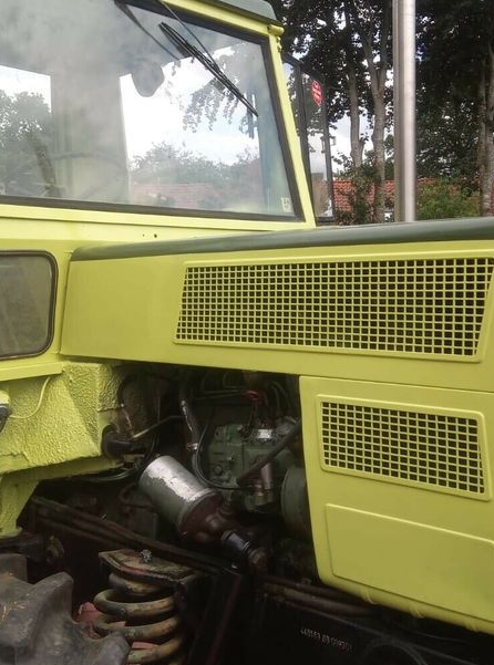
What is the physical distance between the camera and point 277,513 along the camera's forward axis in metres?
2.29

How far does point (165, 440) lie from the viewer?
2656 mm

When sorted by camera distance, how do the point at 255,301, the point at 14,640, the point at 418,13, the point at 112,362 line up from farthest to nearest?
the point at 418,13 > the point at 112,362 > the point at 255,301 > the point at 14,640

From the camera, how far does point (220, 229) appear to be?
2974 mm

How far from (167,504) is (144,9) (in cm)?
168

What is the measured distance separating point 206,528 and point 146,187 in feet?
4.00

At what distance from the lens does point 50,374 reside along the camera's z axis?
2527 mm

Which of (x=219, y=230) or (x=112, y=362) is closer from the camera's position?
(x=112, y=362)

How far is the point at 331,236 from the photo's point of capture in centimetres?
195

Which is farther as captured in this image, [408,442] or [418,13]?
[418,13]

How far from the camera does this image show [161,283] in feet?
7.66

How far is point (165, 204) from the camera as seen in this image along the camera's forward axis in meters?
2.86

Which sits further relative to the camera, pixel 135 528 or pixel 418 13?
pixel 418 13

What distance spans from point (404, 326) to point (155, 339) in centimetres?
83

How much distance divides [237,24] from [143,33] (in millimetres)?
472

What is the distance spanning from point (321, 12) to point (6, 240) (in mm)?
14691

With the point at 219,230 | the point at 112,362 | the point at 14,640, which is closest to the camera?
the point at 14,640

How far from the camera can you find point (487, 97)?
17.0m

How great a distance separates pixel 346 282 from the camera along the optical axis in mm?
1901

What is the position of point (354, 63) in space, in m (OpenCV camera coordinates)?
(2.21, -5.51, 16.41)

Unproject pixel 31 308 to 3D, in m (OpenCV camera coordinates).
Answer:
(-0.66, -0.08, 2.49)

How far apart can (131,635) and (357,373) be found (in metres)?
0.91

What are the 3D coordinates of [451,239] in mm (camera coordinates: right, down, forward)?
(432, -197, 1704)
